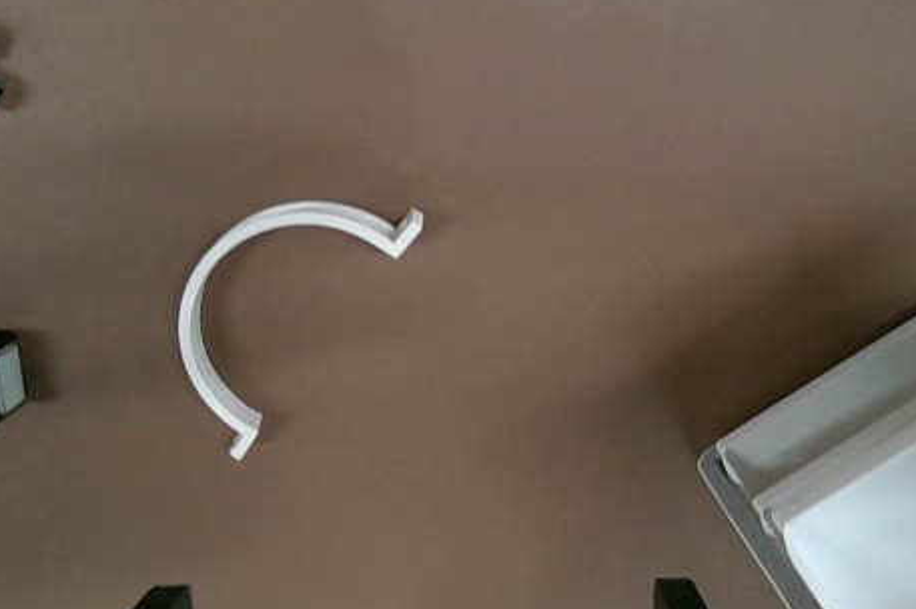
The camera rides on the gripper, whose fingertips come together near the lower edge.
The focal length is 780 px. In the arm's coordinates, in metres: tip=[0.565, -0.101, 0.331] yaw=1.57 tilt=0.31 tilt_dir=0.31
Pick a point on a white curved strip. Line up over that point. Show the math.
White curved strip: pixel (393, 239)
Where the gripper would land: (405, 202)
Error right in the image ≈ -0.008 m
Error up in the image ≈ -0.018 m
Image right, in the arm's axes = (cos(yaw), sin(yaw)) = (cos(1.57), sin(1.57)) = (0.001, 1.000)
Image up, in the arm's axes = (-sin(yaw), cos(yaw)) = (-1.000, 0.001)
Move = error right × image right + error up × image up = -0.008 × (0.001, 1.000) + (-0.018) × (-1.000, 0.001) = (0.018, -0.008) m
New position = tip + move = (0.565, -0.101) + (0.018, -0.008) = (0.583, -0.109) m
Length of the move = √(0.018² + (-0.008)²) = 0.01970 m
Lined up already (within 0.02 m)? 0.01970 < 0.02, so yes
